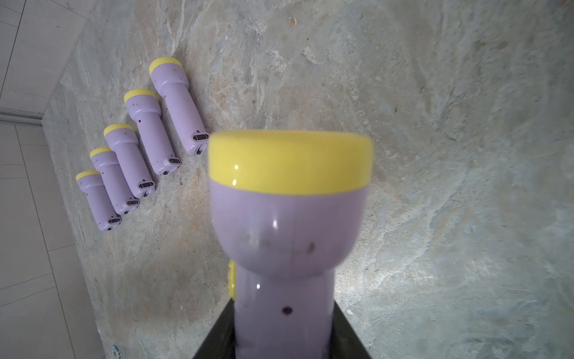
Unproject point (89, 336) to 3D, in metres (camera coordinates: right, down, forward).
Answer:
(-0.571, 0.409, 0.605)

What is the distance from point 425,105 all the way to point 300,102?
11.9cm

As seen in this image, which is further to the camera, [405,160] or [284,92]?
[284,92]

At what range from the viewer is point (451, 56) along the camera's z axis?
164 millimetres

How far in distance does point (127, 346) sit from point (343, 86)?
700 millimetres

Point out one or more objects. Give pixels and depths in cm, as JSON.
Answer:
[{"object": "purple flashlight", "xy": [289, 217], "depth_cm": 5.4}]

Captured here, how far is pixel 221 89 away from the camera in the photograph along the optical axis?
28.1 centimetres

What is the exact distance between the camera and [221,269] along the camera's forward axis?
31.5cm

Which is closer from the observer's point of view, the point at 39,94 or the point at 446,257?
the point at 446,257

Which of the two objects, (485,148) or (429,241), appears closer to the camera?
(485,148)

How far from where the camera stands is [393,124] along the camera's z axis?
18.8 centimetres

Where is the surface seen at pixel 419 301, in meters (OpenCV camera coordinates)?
(0.136, 0.098, 0.192)

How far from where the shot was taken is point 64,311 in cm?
58.1

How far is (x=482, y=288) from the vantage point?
17.0 centimetres

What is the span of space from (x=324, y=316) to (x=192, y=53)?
359 mm

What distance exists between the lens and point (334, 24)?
20.2 centimetres

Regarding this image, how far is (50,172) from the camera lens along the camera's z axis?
65.7 centimetres

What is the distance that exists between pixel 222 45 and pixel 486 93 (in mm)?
287
